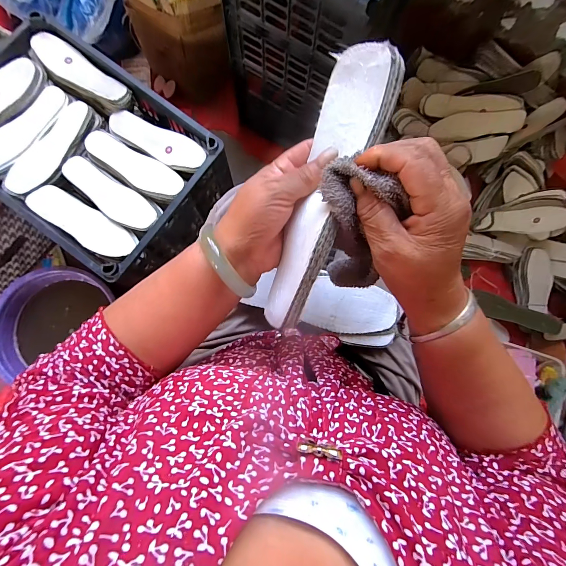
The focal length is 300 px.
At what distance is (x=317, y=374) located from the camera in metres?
0.277

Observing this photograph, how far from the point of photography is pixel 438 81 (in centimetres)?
90.3

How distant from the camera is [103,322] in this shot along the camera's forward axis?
0.885 feet

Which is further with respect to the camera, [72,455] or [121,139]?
[121,139]

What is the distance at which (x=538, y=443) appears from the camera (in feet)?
0.803

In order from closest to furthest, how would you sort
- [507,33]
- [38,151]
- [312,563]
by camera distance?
[312,563], [38,151], [507,33]

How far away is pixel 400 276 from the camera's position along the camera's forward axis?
0.202 m

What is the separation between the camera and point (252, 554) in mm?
155

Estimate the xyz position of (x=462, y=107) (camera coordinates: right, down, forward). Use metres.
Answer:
(0.491, -0.479, 0.820)

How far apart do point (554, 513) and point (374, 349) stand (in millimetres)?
217

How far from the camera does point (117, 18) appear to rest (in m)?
0.776

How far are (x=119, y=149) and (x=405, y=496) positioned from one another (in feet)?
2.424

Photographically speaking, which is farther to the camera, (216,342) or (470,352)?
(216,342)

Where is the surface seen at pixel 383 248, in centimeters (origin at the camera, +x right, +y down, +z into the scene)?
(6.7, -2.3, 20.1)

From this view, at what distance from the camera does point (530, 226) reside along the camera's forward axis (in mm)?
836

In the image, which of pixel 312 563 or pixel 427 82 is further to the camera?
pixel 427 82

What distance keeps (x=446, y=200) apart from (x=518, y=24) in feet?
3.223

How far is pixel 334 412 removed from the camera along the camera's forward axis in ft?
0.777

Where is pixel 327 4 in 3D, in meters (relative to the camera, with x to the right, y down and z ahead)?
(0.068, -0.424, 0.458)

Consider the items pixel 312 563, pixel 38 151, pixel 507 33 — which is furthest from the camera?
pixel 507 33

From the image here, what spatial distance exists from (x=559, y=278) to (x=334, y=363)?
3.045ft

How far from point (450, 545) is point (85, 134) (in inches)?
32.09

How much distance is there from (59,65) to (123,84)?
0.439 ft
